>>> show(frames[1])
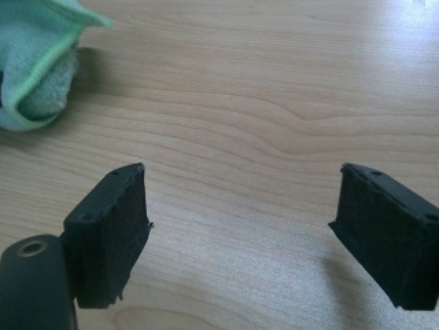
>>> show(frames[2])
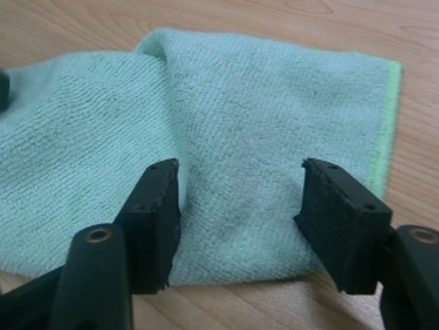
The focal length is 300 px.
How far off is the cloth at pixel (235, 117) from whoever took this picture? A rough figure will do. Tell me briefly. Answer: Close to 0.11 metres.
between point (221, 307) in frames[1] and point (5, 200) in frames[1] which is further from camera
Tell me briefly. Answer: Farther: point (5, 200) in frames[1]
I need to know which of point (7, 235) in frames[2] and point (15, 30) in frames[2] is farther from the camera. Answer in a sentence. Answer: Point (15, 30) in frames[2] is further away.
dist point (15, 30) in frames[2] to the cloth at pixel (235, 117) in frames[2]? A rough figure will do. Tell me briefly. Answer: About 0.23 metres.
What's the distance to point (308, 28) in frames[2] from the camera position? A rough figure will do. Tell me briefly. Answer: Around 0.17 metres.
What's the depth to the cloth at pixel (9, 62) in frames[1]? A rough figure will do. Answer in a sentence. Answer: The cloth at pixel (9, 62) in frames[1] sits about 0.17 metres away.
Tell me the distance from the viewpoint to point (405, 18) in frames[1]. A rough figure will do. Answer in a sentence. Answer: I'd estimate 0.20 metres.
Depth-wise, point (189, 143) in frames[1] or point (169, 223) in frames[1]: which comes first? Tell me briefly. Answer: Point (169, 223) in frames[1], I think.
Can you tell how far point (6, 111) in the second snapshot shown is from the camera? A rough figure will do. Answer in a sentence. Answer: Its depth is about 0.16 metres.
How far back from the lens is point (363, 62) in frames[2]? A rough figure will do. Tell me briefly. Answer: Estimated at 0.14 metres.
